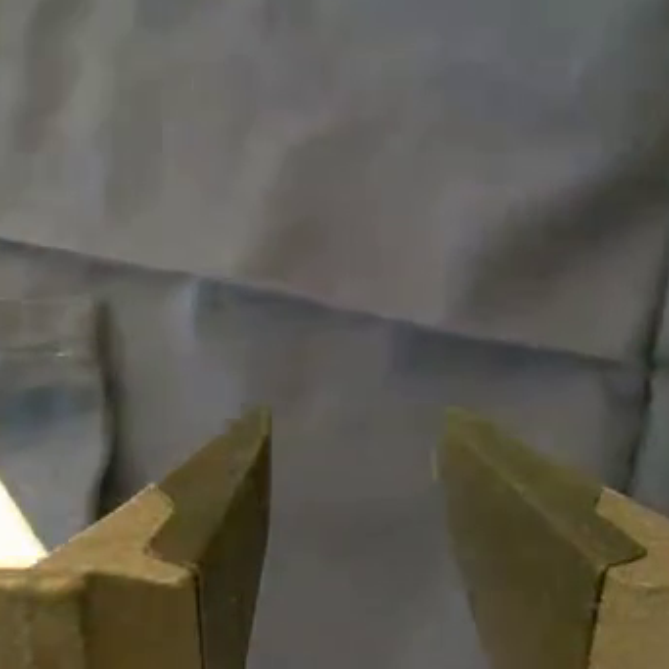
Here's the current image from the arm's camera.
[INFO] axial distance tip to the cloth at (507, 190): 0.075 metres
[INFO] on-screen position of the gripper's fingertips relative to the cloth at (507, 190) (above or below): below
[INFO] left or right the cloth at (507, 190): right
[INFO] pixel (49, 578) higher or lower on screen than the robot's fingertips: lower
